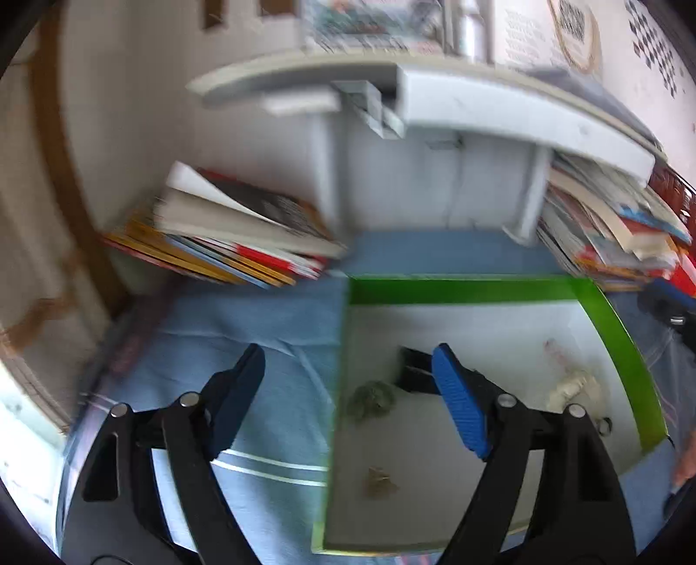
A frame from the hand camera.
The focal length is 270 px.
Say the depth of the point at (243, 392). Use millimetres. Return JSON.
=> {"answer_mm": 82}
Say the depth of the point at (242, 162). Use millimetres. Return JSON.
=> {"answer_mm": 371}
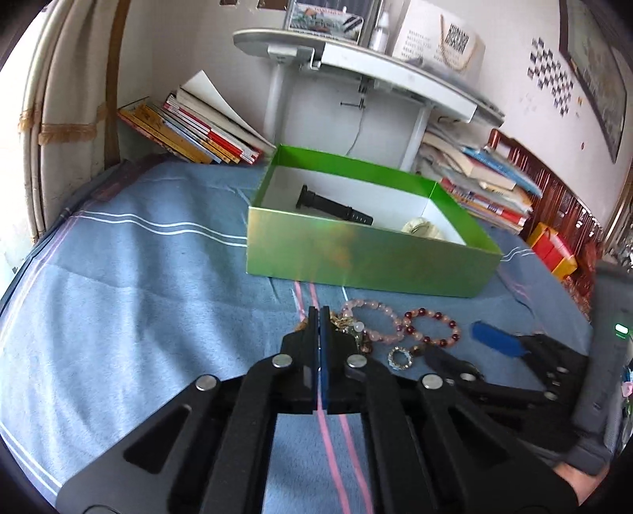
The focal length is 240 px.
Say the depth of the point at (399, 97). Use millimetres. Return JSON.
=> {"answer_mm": 490}
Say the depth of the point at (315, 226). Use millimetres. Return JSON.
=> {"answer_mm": 191}
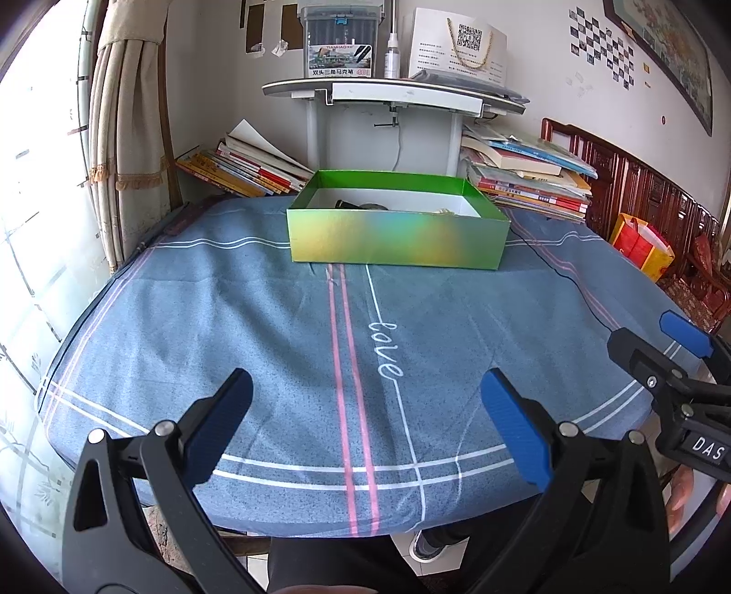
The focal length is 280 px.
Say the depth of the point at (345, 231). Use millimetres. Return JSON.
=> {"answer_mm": 325}
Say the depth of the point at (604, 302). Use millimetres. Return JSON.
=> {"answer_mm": 300}
